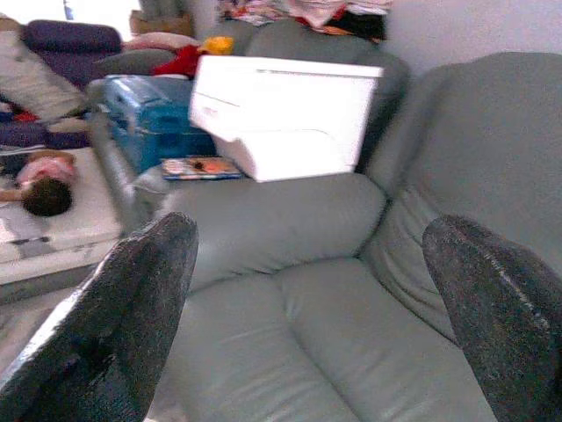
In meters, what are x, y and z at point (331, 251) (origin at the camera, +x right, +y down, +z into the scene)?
(0.135, 0.115, 0.944)

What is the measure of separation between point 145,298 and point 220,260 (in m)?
0.723

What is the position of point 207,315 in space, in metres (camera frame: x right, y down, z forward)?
(-0.146, 0.214, 0.719)

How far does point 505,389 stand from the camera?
70 mm

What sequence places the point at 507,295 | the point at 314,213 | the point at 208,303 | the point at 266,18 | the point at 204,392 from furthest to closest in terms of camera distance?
the point at 266,18 > the point at 314,213 > the point at 208,303 > the point at 204,392 > the point at 507,295

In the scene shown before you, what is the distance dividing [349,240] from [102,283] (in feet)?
3.028

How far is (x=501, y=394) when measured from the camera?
0.071 meters

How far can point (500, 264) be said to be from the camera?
0.071 meters

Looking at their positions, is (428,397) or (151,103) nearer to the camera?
(428,397)

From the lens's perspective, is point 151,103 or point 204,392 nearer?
point 204,392

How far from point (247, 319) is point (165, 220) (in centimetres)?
66.2

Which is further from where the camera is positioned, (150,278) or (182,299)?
(182,299)

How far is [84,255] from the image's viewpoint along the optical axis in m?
1.332

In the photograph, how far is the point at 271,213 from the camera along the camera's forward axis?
0.858m

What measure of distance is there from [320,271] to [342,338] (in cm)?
20.6

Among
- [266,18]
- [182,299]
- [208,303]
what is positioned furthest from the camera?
[266,18]

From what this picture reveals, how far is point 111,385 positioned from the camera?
6.1 centimetres

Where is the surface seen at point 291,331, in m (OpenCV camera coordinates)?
(0.024, 0.252, 0.729)

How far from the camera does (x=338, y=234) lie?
3.076ft

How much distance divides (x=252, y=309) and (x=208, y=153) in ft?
2.043

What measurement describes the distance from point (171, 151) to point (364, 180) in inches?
23.98

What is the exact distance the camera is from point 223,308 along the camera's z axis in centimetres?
73.1

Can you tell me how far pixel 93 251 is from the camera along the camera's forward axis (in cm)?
134.5
